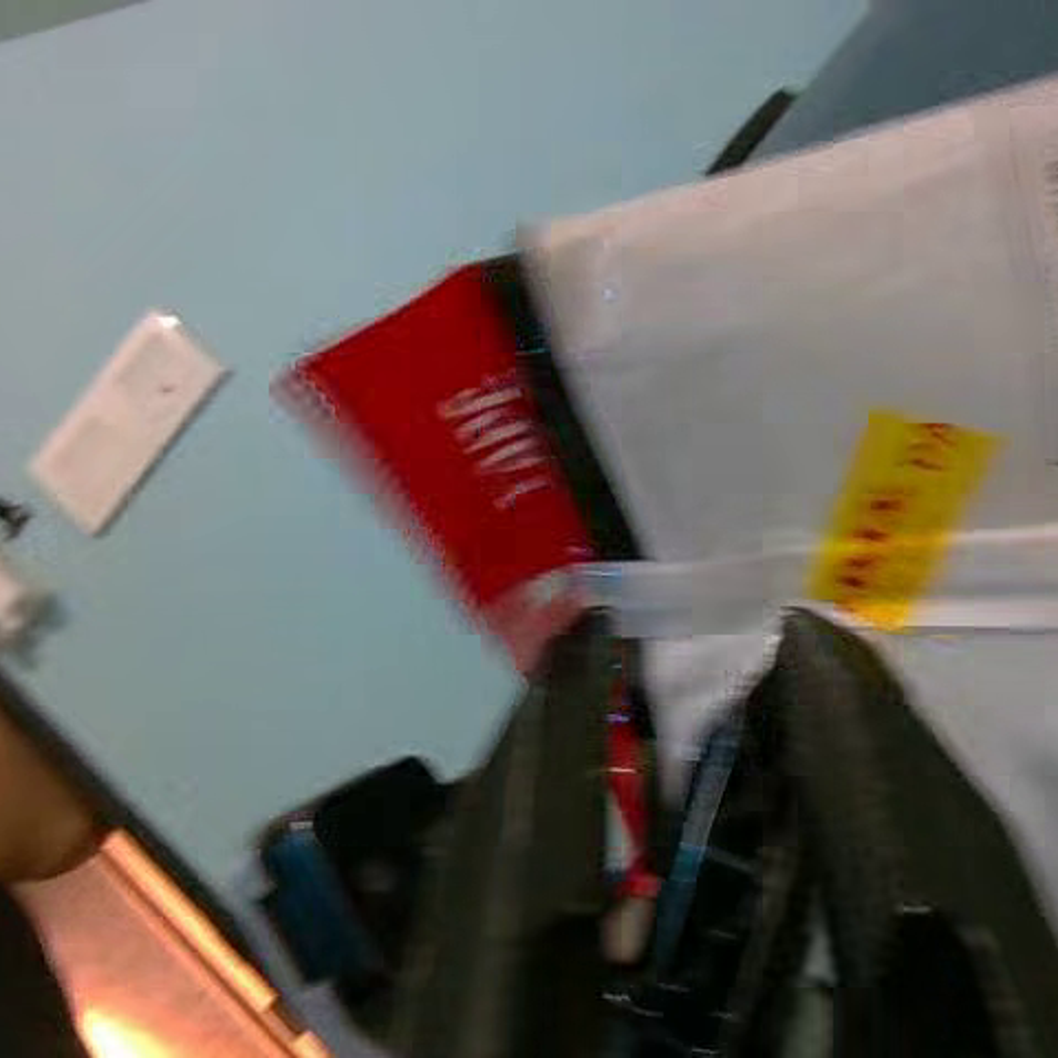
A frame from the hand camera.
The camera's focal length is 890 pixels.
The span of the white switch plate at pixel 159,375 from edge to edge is 7.8 centimetres.
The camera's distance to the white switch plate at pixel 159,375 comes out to 70.6 centimetres.
